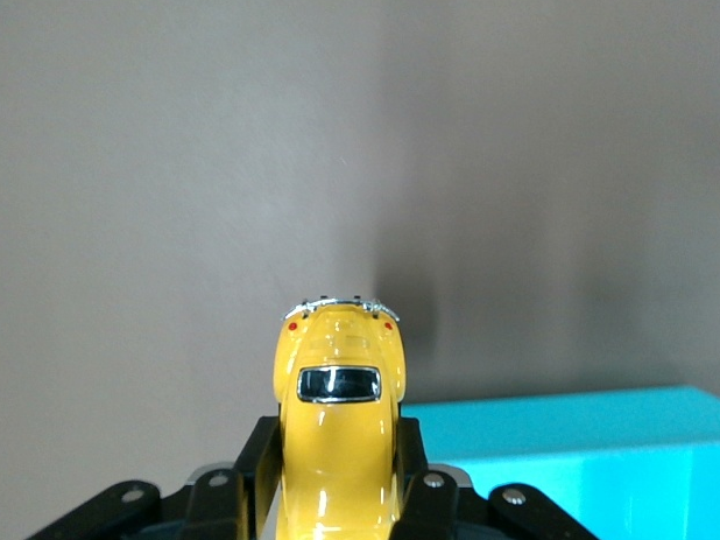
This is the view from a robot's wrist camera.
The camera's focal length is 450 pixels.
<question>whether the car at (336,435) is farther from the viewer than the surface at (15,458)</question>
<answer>No.</answer>
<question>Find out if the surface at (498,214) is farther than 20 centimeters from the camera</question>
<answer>Yes.</answer>
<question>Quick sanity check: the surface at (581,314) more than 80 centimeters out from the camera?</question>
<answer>No.</answer>
